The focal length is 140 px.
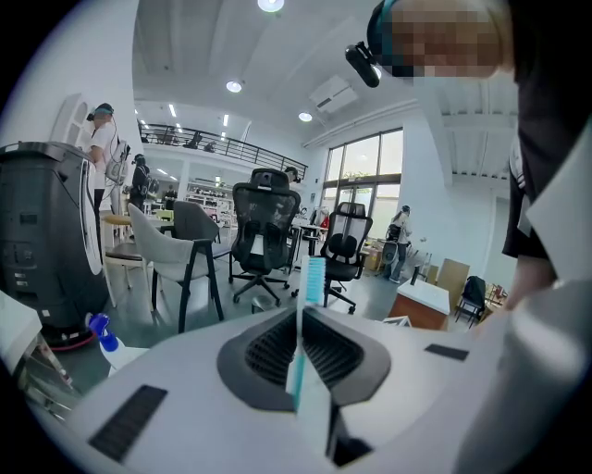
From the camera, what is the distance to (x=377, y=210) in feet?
12.131

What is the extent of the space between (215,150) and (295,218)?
5083 mm

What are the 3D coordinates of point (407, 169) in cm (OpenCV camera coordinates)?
(281.2, -174.6, 279.6)

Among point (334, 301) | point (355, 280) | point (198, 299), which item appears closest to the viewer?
point (198, 299)

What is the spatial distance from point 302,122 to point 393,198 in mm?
4798

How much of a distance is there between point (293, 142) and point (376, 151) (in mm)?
3606

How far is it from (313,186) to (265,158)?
232.5cm

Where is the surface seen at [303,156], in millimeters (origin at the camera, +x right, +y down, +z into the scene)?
(317, -3740, 5868)

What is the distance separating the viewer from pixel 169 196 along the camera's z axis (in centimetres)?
388.5

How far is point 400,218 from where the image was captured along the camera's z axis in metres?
2.391

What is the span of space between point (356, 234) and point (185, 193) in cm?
556.3

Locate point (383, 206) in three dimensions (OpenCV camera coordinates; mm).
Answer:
(2462, -896, 3561)

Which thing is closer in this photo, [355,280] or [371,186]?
[355,280]

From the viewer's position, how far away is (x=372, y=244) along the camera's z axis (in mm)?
3341

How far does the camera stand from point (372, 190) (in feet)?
12.598

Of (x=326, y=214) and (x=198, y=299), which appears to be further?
(x=326, y=214)

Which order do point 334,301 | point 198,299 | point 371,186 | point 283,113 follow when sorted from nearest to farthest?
point 198,299
point 334,301
point 371,186
point 283,113

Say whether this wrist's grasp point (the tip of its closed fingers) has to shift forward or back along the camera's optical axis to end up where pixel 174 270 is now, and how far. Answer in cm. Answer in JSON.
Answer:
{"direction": "forward", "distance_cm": 46.6}

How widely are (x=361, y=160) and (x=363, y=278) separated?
3958mm

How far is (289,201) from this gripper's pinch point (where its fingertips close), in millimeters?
954

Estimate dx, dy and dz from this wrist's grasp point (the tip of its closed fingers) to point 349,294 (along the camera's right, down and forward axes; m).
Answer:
(0.666, 0.678, 1.558)

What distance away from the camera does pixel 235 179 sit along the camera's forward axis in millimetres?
5099

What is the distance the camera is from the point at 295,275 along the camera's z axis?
2.025 m

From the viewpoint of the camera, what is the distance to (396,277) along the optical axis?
244.0cm

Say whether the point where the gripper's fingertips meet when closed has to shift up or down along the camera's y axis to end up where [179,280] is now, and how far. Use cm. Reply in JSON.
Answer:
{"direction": "down", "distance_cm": 17.0}

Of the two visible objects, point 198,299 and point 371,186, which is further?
point 371,186

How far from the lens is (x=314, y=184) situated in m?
5.650
